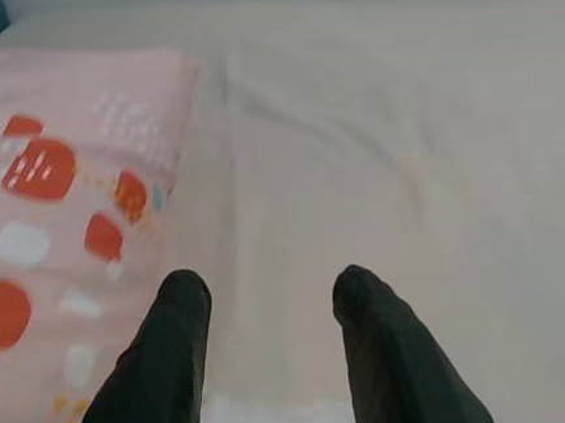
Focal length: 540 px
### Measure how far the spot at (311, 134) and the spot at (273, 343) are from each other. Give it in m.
0.255 m

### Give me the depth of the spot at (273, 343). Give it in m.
0.340 m

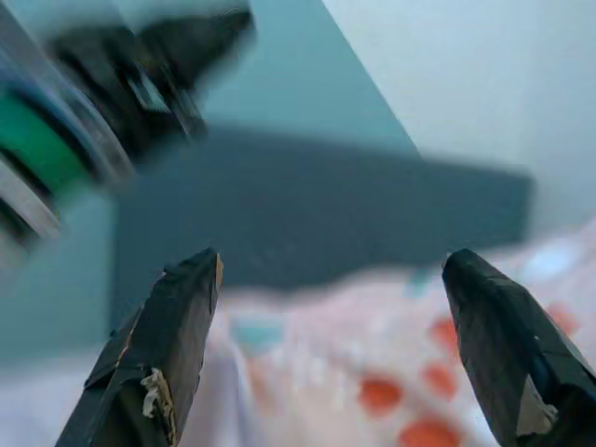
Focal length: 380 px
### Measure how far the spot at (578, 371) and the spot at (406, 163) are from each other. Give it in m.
0.716 m

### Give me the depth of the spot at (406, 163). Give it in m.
0.747 m

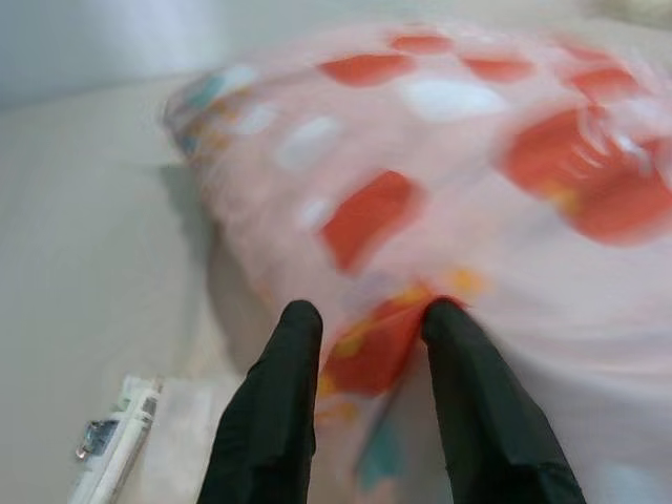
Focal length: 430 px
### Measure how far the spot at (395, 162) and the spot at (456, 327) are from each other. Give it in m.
0.107 m

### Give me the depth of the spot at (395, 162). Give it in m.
0.182 m

